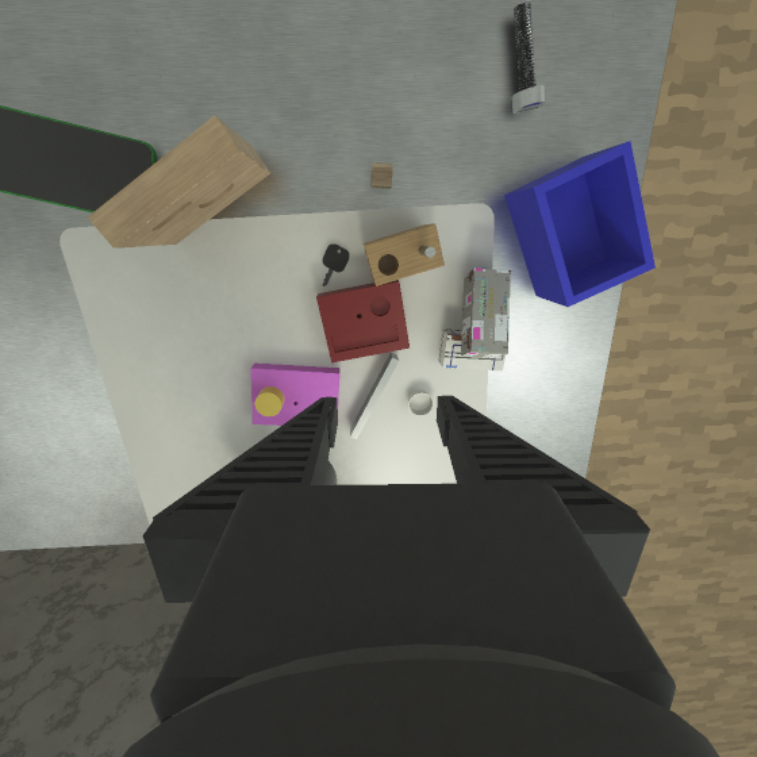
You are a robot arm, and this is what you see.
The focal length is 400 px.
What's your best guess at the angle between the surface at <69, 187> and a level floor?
~0 deg

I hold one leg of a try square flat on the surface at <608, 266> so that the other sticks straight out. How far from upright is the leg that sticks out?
~90 deg

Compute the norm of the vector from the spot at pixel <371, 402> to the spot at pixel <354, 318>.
~106 millimetres

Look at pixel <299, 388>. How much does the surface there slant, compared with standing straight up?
~90 deg

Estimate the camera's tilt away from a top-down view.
~20 deg

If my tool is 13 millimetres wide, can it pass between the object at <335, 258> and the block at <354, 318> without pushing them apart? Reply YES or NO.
NO

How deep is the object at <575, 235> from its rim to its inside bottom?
~68 millimetres

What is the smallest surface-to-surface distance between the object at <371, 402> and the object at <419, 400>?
~38 millimetres

